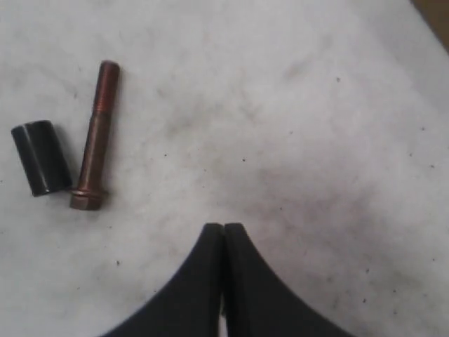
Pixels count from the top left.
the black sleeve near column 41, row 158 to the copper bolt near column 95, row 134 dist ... 2.6 cm.
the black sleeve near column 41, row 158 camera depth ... 16.4 cm.
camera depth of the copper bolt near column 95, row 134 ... 17.1 cm.
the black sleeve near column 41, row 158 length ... 3.5 cm.
